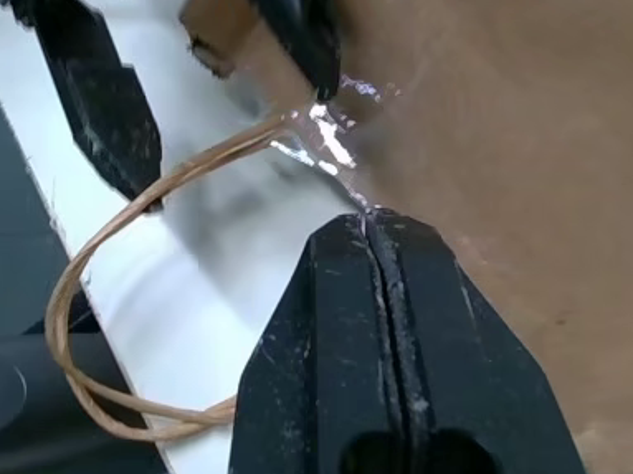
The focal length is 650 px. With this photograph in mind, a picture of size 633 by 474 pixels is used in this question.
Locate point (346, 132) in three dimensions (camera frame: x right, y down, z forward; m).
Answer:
(0.009, -0.030, 0.186)

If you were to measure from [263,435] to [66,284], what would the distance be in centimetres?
15.4

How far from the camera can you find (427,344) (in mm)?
65

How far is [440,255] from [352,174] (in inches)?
4.42

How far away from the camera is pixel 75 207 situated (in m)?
0.234

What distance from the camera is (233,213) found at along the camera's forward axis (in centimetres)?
21.7

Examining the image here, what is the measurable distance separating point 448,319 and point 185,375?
14.3 cm

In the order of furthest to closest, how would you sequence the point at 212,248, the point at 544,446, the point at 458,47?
the point at 212,248 > the point at 458,47 > the point at 544,446

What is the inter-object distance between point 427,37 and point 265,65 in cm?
5.5

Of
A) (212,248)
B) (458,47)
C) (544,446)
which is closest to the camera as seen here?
(544,446)

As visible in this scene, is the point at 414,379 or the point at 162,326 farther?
the point at 162,326

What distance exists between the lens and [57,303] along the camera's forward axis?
0.647 feet

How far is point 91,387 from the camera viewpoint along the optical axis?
196 millimetres

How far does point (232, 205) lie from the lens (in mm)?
219

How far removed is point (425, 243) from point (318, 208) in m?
0.128

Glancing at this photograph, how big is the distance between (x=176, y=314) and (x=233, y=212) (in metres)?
0.038

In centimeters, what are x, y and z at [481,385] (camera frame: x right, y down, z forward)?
(1.6, 1.4, 6.3)

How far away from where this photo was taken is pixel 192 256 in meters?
0.214

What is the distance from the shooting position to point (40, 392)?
35.4 centimetres

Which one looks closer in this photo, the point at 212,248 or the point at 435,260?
the point at 435,260

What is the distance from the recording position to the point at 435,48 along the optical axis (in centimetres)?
15.8

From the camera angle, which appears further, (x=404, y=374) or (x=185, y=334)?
(x=185, y=334)

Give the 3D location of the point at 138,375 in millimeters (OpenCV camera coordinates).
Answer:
(-54, 42, 202)
